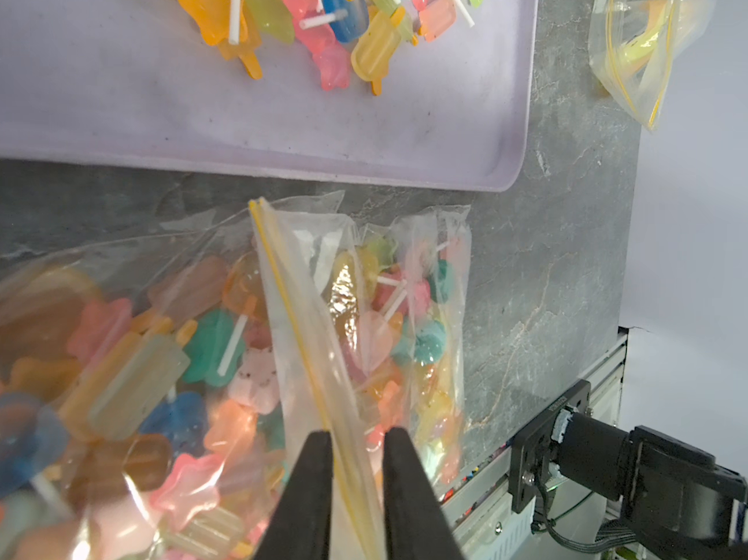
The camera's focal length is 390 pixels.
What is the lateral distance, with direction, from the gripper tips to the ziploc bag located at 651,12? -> right 25.3 cm
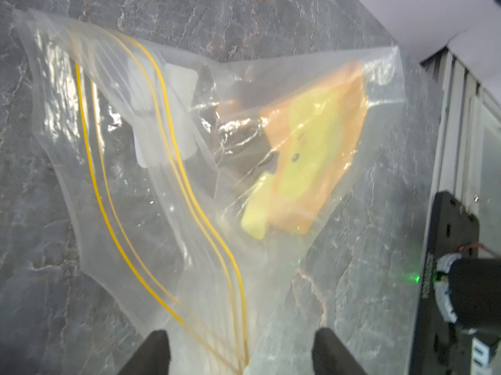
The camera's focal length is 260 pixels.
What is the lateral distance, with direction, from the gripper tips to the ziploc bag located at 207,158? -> left 1.9 cm
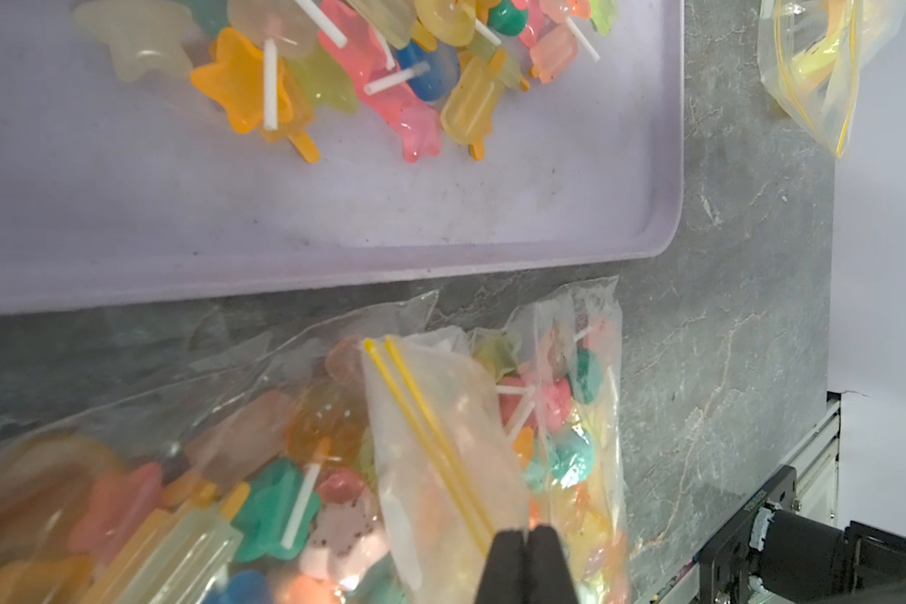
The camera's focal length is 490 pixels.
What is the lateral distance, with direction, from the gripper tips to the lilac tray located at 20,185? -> left 9.9 cm
